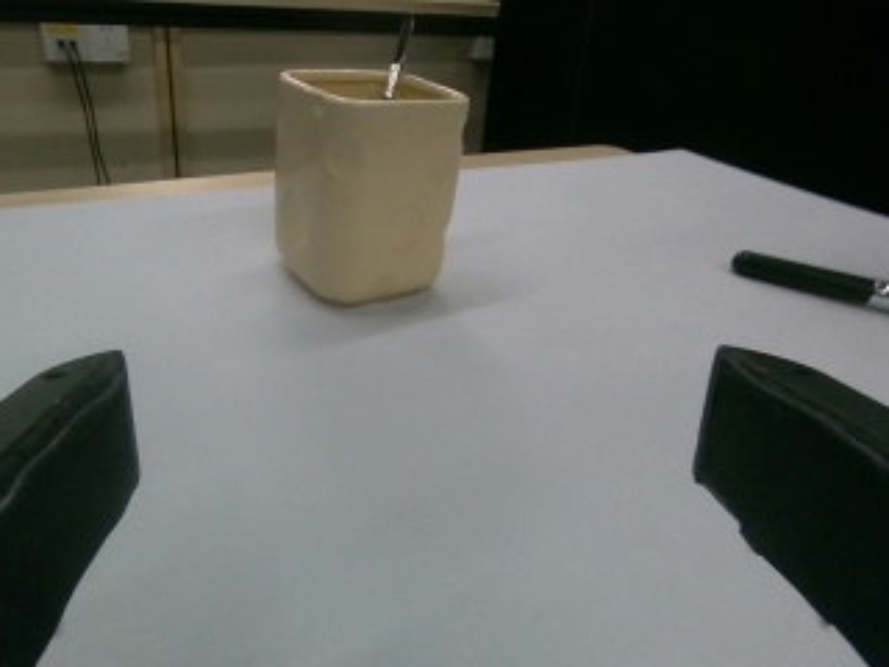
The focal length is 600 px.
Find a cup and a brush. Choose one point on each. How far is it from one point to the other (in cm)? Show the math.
Cup: pixel (365, 190), depth ≈ 28.9 cm
Brush: pixel (834, 282), depth ≈ 38.4 cm
Difference in the image plane ≈ 30.5 cm
Depth difference = 38.4 - 28.9 = 9.5 cm
Straight-line distance = √(difference in the image plane² + depth difference²) = √(30.5² + 9.5²) = 31.9 cm
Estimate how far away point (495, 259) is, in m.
0.40
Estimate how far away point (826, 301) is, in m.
0.39
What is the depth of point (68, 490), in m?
0.07
